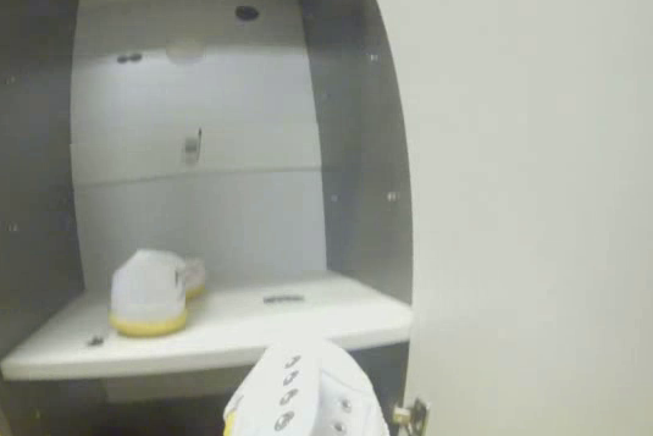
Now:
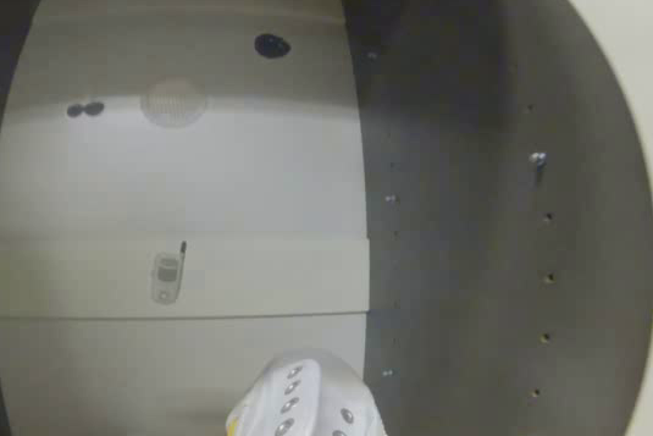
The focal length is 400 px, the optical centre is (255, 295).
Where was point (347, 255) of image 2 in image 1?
[302, 136]
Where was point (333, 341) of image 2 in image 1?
[298, 189]
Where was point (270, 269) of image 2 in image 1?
[254, 145]
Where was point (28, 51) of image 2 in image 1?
[79, 22]
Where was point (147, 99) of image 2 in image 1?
[168, 50]
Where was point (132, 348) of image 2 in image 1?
[170, 197]
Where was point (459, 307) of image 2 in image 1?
[357, 144]
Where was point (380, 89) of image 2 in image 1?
[315, 37]
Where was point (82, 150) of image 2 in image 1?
[129, 84]
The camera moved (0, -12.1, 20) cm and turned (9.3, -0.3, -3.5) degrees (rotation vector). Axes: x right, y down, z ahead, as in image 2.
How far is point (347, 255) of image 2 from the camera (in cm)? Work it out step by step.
In image 1: (302, 136)
Lens distortion: too large to triangulate
Estimated depth ≈ 34.3 cm
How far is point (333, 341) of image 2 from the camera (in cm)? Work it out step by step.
In image 1: (298, 189)
Lens distortion: too large to triangulate
Estimated depth ≈ 34.7 cm
